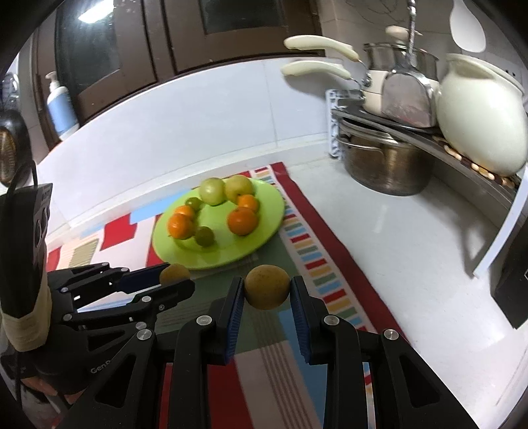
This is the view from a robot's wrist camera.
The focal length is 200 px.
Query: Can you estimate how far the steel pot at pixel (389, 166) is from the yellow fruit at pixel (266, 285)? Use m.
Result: 0.302 meters
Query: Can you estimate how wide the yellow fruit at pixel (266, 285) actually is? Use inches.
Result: 1.0 inches
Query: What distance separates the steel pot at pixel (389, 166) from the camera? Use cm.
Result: 28.5 centimeters
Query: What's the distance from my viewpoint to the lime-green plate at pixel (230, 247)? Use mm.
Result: 269 millimeters
